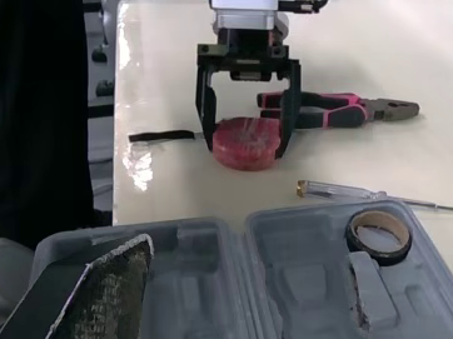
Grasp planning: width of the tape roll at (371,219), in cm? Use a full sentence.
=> In reality, the tape roll at (371,219) is 4 centimetres wide.
